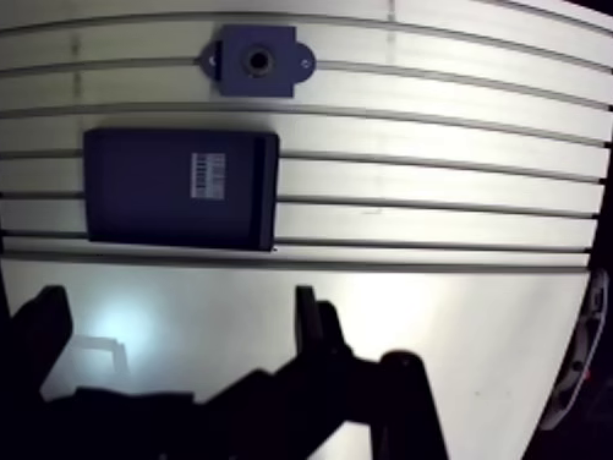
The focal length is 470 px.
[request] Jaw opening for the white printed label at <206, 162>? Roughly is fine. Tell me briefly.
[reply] 4 cm
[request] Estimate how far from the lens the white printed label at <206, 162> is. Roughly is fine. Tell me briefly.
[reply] Estimated at 50 cm.
